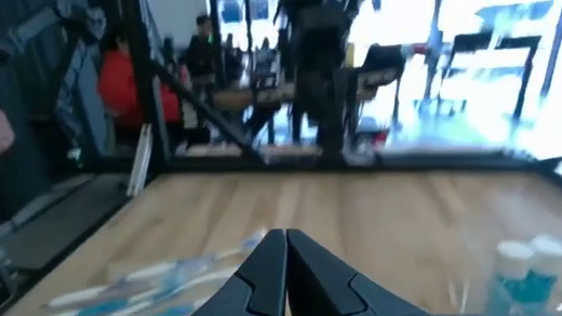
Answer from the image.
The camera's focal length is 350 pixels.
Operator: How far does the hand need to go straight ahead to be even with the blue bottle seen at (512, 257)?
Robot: Roughly 0.133 m
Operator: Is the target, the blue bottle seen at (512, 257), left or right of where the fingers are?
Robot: Right
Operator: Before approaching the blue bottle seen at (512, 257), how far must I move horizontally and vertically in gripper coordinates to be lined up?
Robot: Right by 0.184 m and down by 0.087 m
